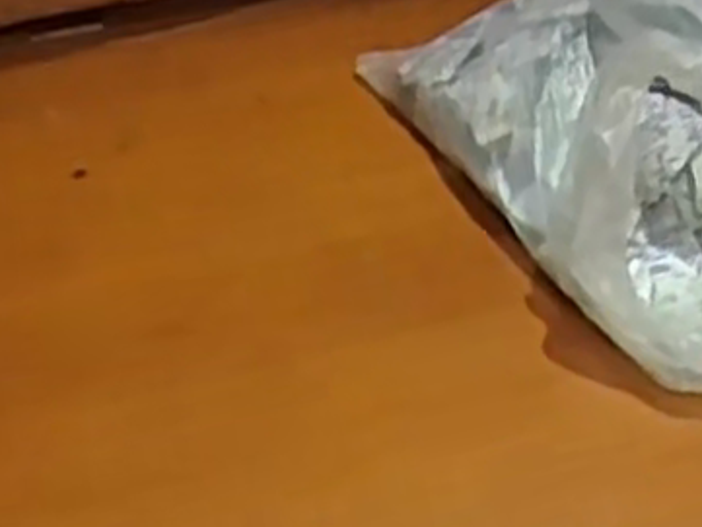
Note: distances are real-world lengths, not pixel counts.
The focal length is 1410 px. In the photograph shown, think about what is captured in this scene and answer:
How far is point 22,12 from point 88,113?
77 mm

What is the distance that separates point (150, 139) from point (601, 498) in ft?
1.02

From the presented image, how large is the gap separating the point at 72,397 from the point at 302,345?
0.344ft

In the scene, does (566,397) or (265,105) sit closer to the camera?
(566,397)

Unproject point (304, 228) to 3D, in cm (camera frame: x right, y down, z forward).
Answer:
(-2.3, -1.7, 69.8)

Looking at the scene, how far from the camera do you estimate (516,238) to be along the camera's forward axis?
677 millimetres

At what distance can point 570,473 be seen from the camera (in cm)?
59.0

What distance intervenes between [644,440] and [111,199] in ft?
0.96

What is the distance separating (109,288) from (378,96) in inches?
7.02

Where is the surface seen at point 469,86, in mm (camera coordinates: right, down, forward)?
(59, -88, 699)

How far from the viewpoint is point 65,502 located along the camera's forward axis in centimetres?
59.5

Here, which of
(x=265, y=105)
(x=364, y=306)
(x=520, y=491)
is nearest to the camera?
(x=520, y=491)

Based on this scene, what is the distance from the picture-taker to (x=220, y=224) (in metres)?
0.70

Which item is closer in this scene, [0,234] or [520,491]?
[520,491]

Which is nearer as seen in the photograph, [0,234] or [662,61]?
[662,61]

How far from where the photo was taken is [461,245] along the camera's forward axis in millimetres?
681

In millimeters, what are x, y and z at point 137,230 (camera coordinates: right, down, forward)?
(-105, -16, 701)

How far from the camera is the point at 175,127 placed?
745 mm

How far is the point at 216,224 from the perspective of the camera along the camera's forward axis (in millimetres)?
701

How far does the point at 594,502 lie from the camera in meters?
0.58

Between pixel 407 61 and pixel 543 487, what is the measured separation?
0.25 metres

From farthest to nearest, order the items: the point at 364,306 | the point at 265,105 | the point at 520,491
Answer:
the point at 265,105, the point at 364,306, the point at 520,491

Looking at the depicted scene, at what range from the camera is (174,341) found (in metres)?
0.65
